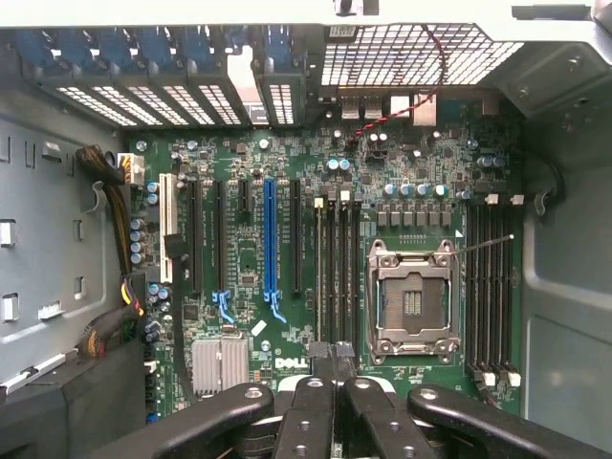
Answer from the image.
**Question:** how far between the point at (202,428) and the empty processor socket seen at (411,297)
(A) 0.133 metres
(B) 0.249 metres
**Answer:** B

**Question:** Give me the range from the camera to the empty processor socket seen at (411,297).
(A) 0.439 metres
(B) 0.307 metres
**Answer:** B

**Question:** Please report the distance between the lens and the point at (549,53).
(A) 0.127 metres
(B) 0.080 metres
(C) 0.201 metres
(D) 0.320 metres
**Answer:** C

**Question:** Given the point at (254,61) and the point at (582,163), return the one farther from the camera.
(A) the point at (254,61)
(B) the point at (582,163)
**Answer:** B

**Question:** Is the distance from the camera to the point at (33,28) smaller than the distance from the camera to the point at (202,428)?
(A) Yes
(B) No
**Answer:** B

**Question:** Determine the distance from the point at (33,28) to the point at (369,22).
(A) 0.142 metres
(B) 0.087 metres
**Answer:** A

**Question:** Looking at this photo, what's the depth of the point at (257,81)?
(A) 0.208 metres
(B) 0.102 metres
(C) 0.071 metres
(D) 0.145 metres
**Answer:** A

